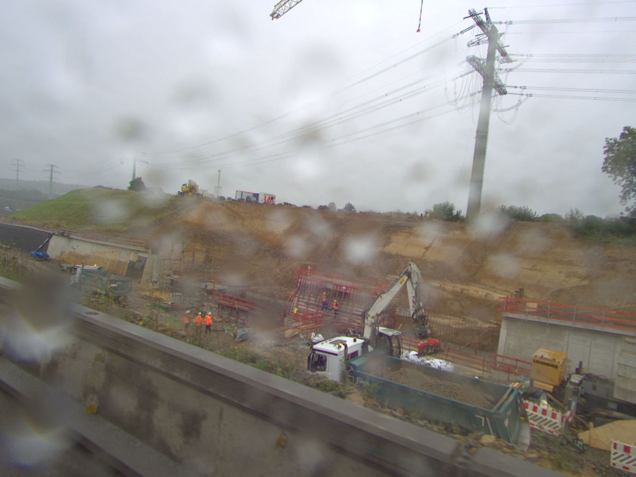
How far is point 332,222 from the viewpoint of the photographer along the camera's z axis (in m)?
71.1

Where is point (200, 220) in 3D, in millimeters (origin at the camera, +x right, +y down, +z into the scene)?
(-21532, -3143, 71869)

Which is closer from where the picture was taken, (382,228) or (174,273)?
(174,273)

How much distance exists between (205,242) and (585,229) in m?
56.5

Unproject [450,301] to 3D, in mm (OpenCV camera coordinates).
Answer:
(15513, 7082, 45553)

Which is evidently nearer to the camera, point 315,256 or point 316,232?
point 315,256

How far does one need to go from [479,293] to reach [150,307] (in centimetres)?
3726

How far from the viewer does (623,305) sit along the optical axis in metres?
29.0

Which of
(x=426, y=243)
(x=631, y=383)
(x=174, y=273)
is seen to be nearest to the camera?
(x=631, y=383)

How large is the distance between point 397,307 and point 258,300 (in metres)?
16.7

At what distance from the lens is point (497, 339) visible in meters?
35.4

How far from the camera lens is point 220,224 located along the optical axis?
240 feet

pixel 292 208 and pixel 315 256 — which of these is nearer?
pixel 315 256

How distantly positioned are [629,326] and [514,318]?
7278 millimetres

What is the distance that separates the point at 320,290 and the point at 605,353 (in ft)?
77.3

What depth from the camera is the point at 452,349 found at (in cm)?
3053

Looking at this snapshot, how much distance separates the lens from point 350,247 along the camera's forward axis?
65.2 meters

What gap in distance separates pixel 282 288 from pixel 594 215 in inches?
1627

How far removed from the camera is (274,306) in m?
39.5

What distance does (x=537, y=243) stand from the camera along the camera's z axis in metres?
51.7

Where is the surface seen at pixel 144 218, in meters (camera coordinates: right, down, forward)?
(-34.45, -3.84, 78.33)

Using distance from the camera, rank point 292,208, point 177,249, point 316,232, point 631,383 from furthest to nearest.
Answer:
1. point 292,208
2. point 316,232
3. point 177,249
4. point 631,383

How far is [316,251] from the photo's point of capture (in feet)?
216
